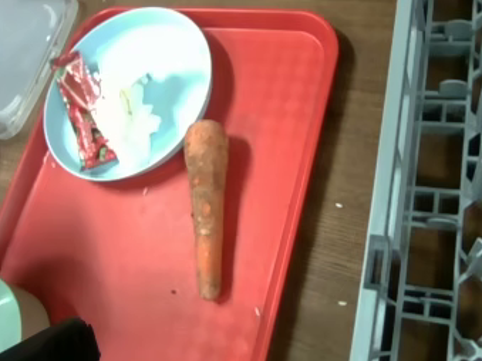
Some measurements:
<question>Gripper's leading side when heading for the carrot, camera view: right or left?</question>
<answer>left</answer>
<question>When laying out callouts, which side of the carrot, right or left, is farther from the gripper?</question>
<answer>left</answer>
